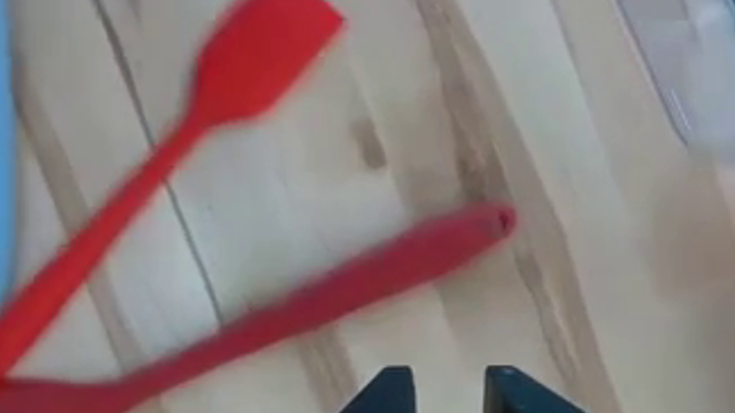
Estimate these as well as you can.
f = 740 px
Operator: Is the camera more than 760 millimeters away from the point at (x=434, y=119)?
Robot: No.
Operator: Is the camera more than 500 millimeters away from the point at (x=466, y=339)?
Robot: No.
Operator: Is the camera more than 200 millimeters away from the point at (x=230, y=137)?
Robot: Yes.
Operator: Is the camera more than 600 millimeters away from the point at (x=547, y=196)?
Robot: No.
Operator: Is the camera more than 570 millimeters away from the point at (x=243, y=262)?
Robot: No.
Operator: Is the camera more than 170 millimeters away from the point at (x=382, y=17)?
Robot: Yes.
